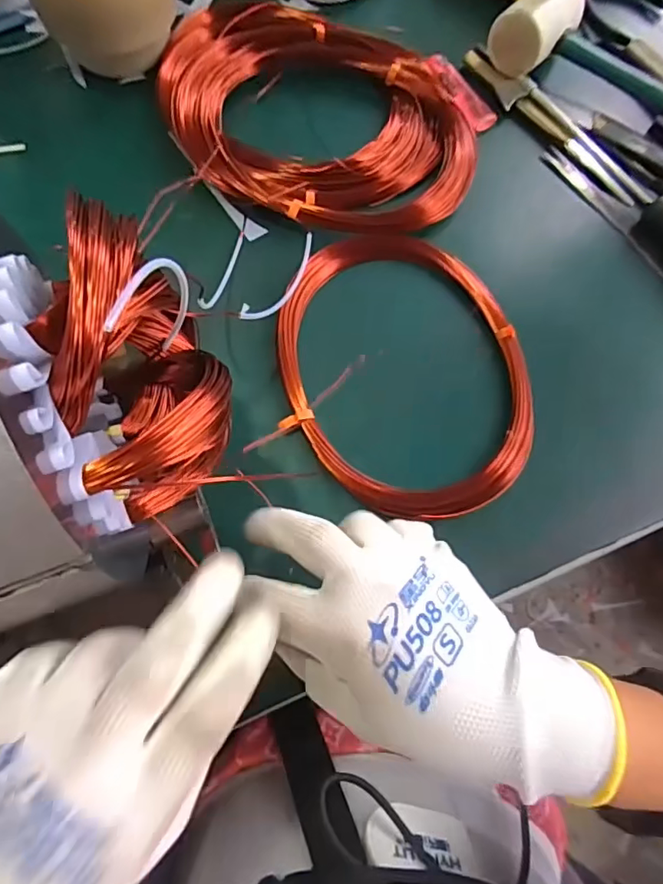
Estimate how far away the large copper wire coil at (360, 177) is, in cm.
40.7
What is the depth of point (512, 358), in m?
0.341
